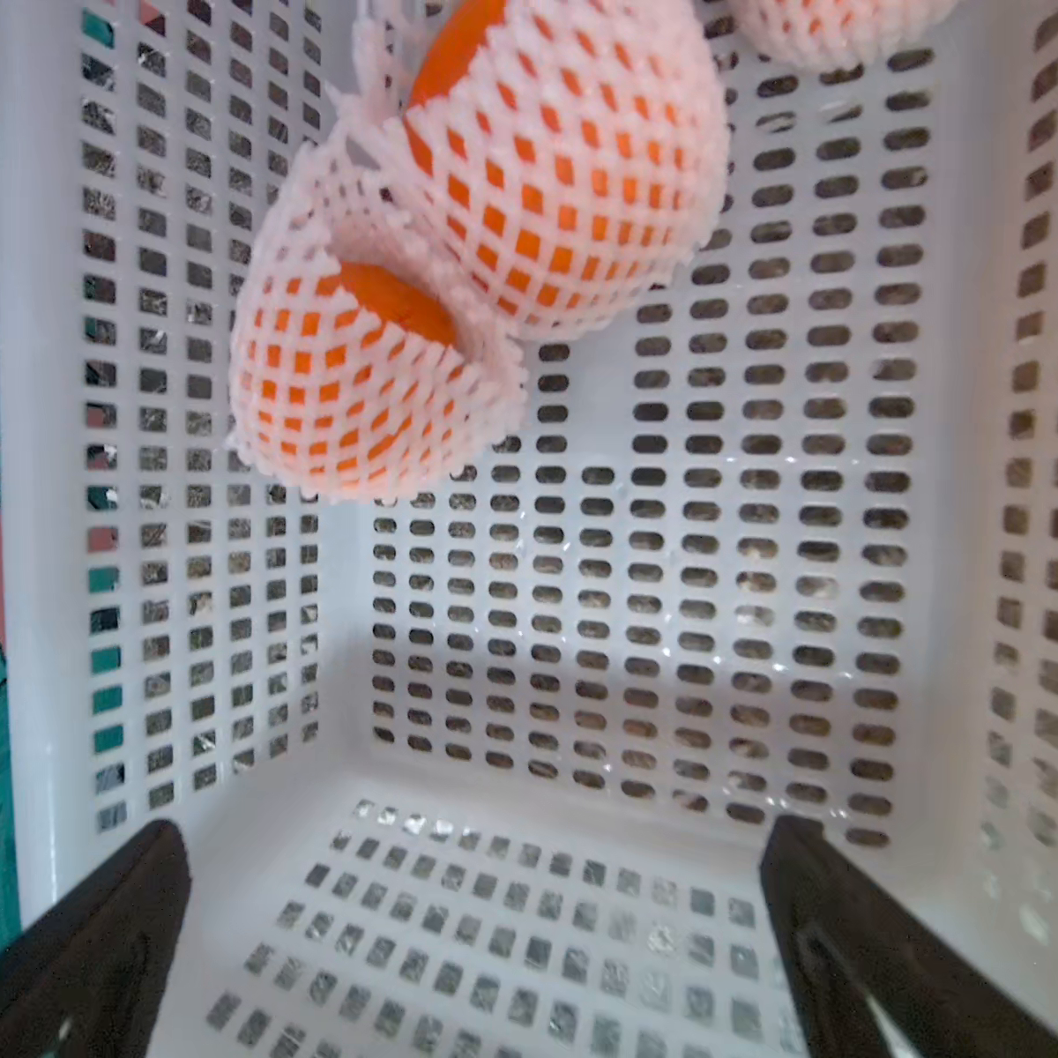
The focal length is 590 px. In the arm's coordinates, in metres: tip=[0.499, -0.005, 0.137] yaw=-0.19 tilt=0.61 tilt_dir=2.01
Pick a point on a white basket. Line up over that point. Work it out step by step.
White basket: pixel (868, 509)
Where the gripper would land: (596, 677)
Offset right in the picture: about 0.077 m
Offset up in the picture: about 0.051 m
Picture right, in the arm's axes = (cos(yaw), sin(yaw)) = (cos(-0.19), sin(-0.19)) = (0.982, -0.189)
Picture up, in the arm's axes = (-sin(yaw), cos(yaw)) = (0.189, 0.982)
Move = offset right * picture right + offset up * picture up = 0.077 * (0.982, -0.189) + 0.051 * (0.189, 0.982) = (0.085, 0.036) m
New position = tip + move = (0.499, -0.005) + (0.085, 0.036) = (0.584, 0.031) m
Length of the move = sqrt(0.085^2 + 0.036^2) = 0.092 m
Already lined up (within 0.02 m)? 0.092 >= 0.02, so no
